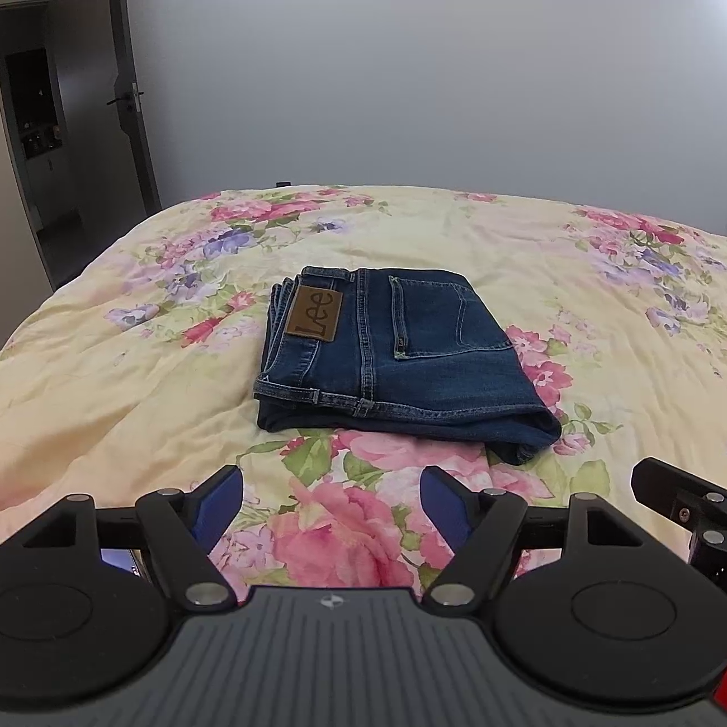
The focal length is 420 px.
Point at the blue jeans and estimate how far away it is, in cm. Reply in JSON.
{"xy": [416, 359], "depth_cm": 39.1}
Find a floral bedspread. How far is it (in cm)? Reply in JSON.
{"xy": [640, 326], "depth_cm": 46.3}
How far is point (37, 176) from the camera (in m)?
3.006
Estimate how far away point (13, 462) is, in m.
0.321
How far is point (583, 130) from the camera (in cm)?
143.5
